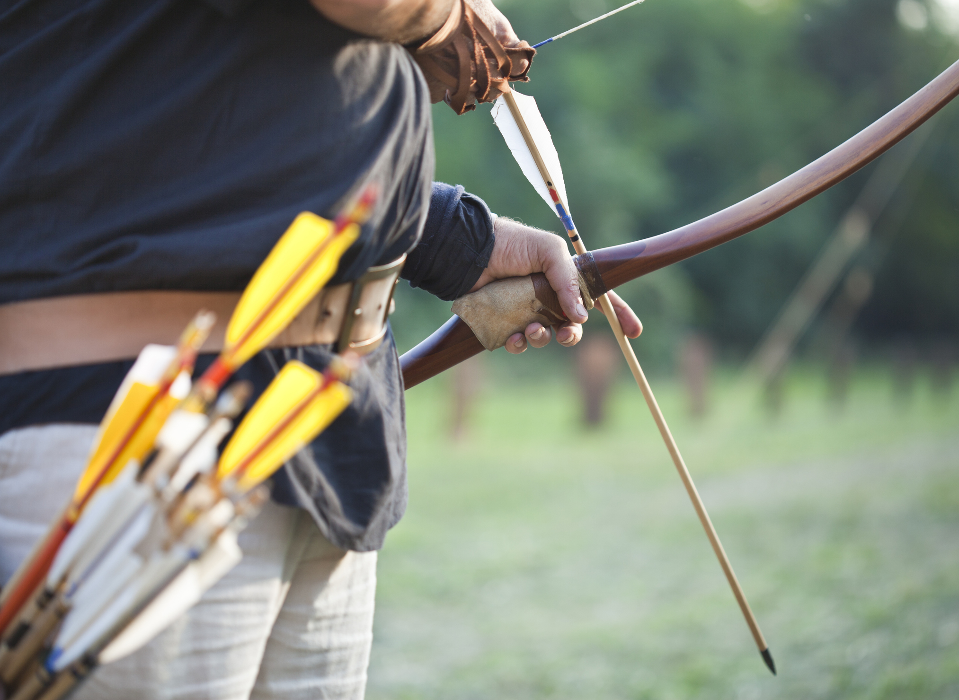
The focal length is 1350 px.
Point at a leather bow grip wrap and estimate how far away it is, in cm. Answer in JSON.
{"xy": [511, 307], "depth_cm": 109.3}
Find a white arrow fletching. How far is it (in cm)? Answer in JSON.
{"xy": [175, 597], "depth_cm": 70.7}
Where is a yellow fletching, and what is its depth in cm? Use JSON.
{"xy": [280, 277], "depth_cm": 73.6}
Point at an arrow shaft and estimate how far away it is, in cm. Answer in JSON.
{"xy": [642, 383], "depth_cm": 117.7}
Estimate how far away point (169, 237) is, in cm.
80.9
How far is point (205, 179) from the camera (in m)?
0.824
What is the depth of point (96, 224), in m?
0.813
